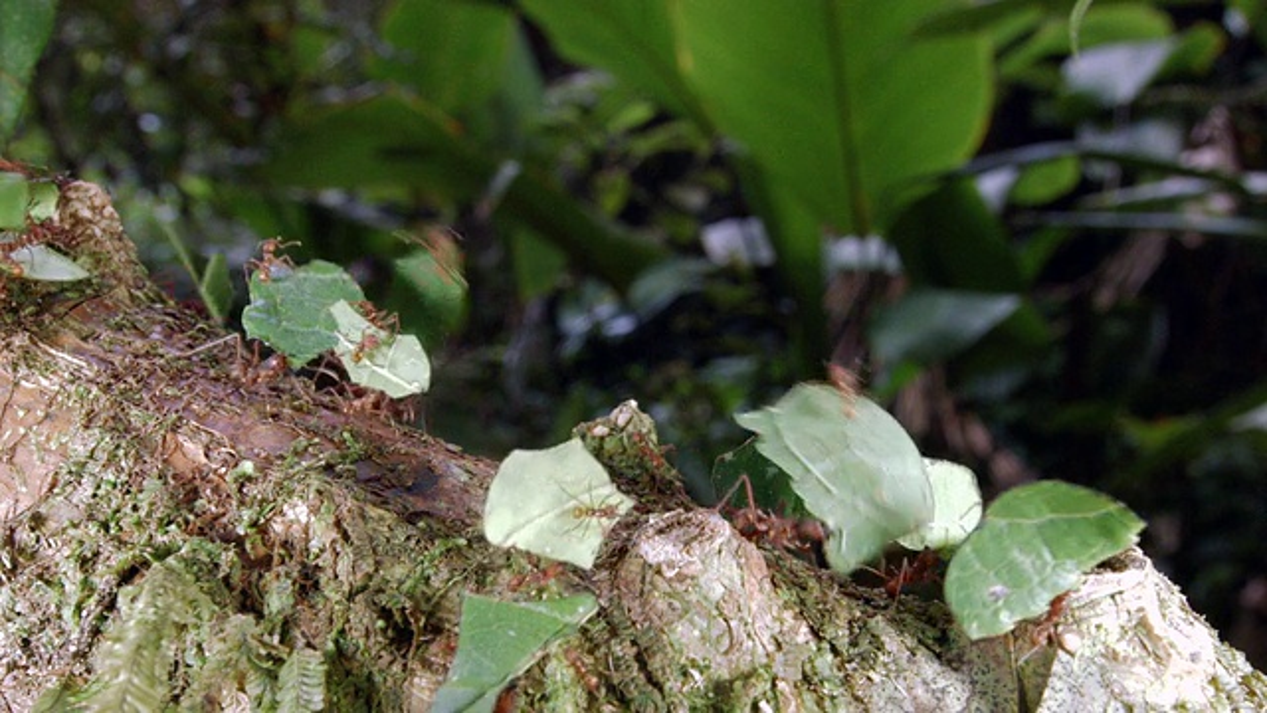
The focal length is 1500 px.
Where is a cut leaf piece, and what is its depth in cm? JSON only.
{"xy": [846, 468], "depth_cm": 13.4}
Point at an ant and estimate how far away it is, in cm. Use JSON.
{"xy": [775, 525], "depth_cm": 14.6}
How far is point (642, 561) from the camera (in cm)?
13.2
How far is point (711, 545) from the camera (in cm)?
13.1
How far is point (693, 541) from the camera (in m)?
0.131
